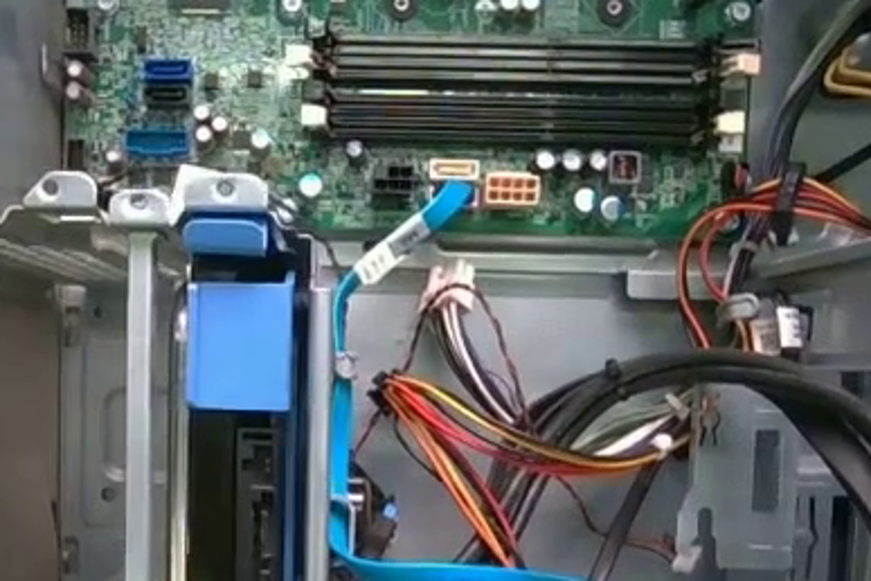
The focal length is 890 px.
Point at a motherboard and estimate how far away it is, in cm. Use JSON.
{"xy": [370, 37], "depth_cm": 31.3}
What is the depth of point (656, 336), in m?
0.332
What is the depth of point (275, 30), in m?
0.318
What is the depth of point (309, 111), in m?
0.297
